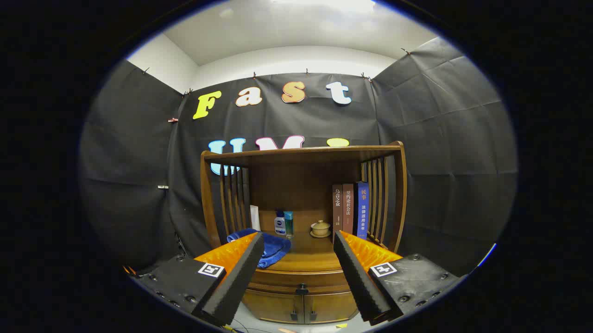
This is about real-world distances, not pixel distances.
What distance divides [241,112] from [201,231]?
1.185 metres

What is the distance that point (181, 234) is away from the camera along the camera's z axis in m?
0.945

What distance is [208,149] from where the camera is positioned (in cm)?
102.6

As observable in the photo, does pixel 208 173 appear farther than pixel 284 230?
No

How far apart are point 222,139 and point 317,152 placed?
954 millimetres

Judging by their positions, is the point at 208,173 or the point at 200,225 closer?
the point at 208,173

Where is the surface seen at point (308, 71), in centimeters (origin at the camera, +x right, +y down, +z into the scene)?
(8.5, -106.8, 109.6)

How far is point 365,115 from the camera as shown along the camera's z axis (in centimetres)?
105.0

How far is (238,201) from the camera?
1.877 ft

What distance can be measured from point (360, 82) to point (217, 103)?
4.293 ft

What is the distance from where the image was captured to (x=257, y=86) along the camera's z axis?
1.070 metres

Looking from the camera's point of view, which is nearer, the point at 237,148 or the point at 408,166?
the point at 408,166

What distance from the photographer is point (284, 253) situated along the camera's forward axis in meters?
0.431

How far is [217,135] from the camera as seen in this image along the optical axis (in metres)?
1.035

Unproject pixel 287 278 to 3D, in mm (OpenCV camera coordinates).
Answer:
(-36, 352, 334)

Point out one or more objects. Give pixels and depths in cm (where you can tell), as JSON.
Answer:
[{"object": "countertop", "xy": [308, 256], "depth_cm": 42.1}, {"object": "folded blue towel", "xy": [273, 247], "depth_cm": 41.4}, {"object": "wooden cabinet", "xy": [303, 194], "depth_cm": 69.3}, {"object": "small dark knob", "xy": [302, 290]}, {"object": "lidded ceramic cup", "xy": [320, 228], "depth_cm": 57.3}]

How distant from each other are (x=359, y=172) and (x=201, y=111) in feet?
4.489

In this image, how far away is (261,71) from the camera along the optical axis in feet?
3.600
